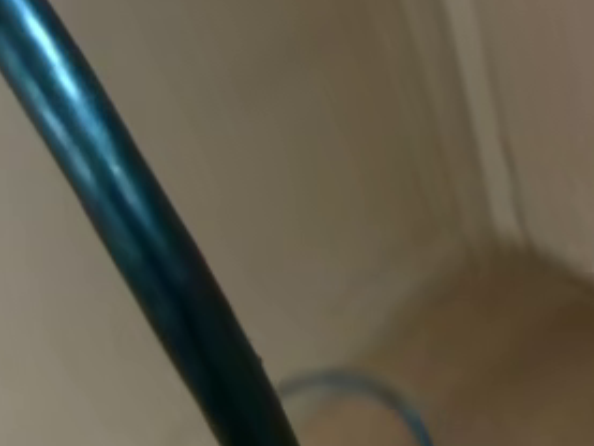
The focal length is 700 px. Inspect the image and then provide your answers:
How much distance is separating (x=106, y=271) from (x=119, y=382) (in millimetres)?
88

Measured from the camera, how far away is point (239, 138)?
43.7 cm

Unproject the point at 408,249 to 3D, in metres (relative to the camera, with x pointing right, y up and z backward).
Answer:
(0.094, -0.023, -0.581)

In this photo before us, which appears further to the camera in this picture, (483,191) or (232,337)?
(483,191)

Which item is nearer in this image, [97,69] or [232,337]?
[232,337]

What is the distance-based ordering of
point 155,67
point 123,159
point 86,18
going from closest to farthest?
1. point 123,159
2. point 86,18
3. point 155,67

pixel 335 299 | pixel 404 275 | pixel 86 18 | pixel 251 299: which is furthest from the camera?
pixel 404 275

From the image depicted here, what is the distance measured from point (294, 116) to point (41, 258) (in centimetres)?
17.8

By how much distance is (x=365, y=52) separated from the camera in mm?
463

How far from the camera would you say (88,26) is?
0.36 meters

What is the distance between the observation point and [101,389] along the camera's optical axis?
45.7 cm

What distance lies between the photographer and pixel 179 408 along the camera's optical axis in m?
0.51

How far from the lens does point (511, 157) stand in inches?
20.45

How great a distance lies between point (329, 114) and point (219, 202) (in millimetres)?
95

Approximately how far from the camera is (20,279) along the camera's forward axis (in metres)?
0.39

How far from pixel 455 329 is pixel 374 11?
270 millimetres

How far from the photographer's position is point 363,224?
1.757ft

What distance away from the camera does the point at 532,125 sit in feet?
1.55

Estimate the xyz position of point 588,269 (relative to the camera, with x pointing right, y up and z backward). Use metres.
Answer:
(0.228, -0.036, -0.537)

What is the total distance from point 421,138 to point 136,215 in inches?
19.28

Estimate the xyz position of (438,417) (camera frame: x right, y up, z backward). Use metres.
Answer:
(0.109, -0.150, -0.530)

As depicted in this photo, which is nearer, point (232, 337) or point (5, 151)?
point (232, 337)

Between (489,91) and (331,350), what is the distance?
0.24 meters
